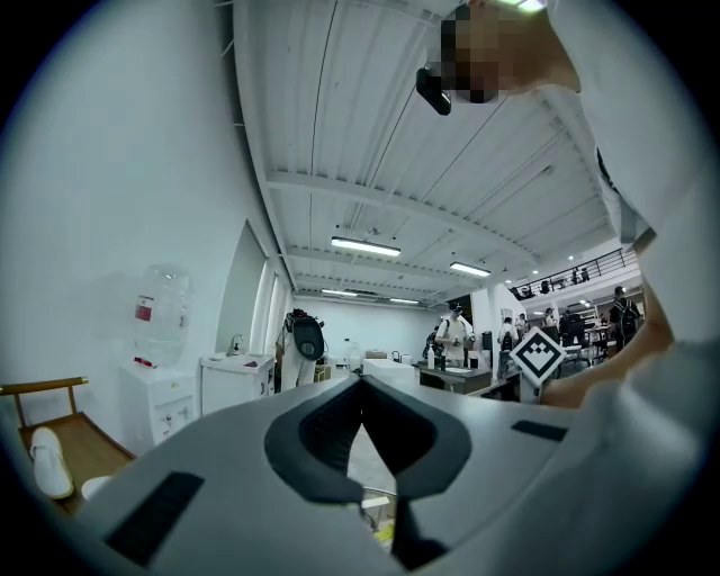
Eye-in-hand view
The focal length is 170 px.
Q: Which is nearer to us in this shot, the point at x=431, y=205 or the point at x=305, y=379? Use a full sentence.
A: Comparing the point at x=431, y=205 with the point at x=305, y=379, the nearer to the camera is the point at x=305, y=379.
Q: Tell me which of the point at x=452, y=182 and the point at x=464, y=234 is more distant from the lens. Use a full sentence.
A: For the point at x=452, y=182 versus the point at x=464, y=234, the deeper object is the point at x=464, y=234.
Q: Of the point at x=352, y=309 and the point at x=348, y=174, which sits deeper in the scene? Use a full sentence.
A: Between the point at x=352, y=309 and the point at x=348, y=174, the object deeper in the scene is the point at x=352, y=309.
